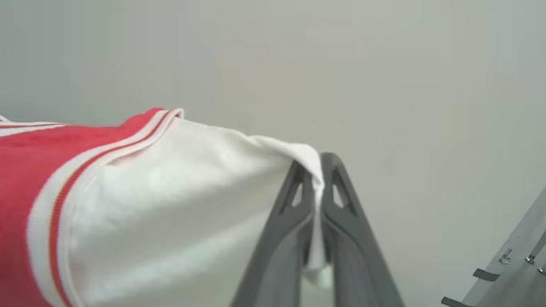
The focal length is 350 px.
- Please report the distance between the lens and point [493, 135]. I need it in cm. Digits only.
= 48.1
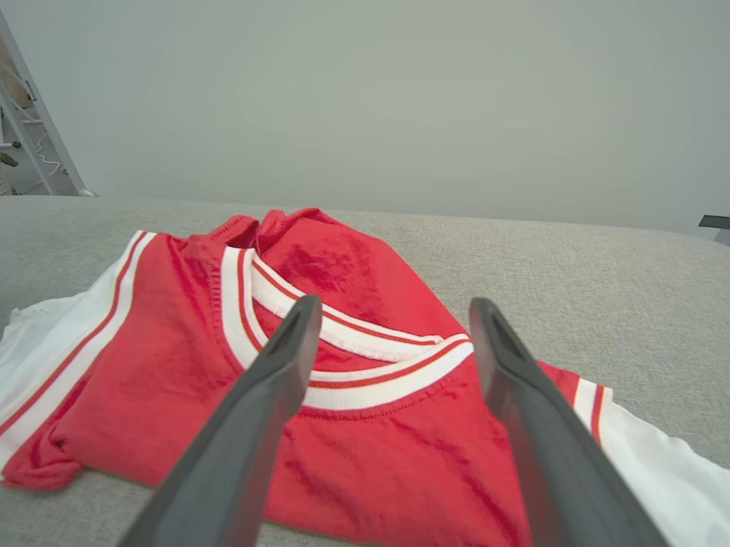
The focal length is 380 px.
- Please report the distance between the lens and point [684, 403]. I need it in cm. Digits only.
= 20.9
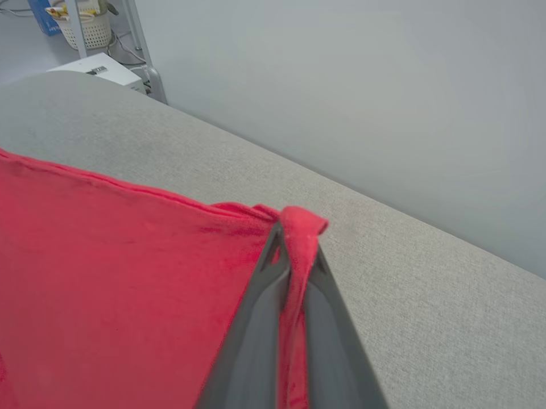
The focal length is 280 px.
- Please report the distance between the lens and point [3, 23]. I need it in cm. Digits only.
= 165.3
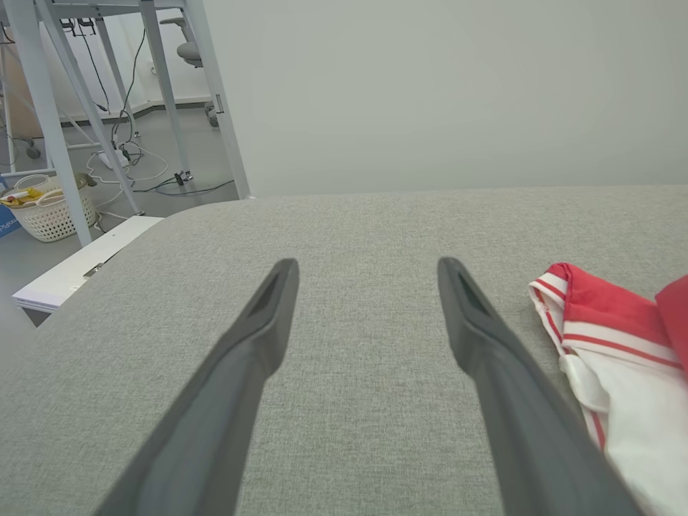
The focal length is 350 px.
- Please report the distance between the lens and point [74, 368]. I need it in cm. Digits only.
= 26.9
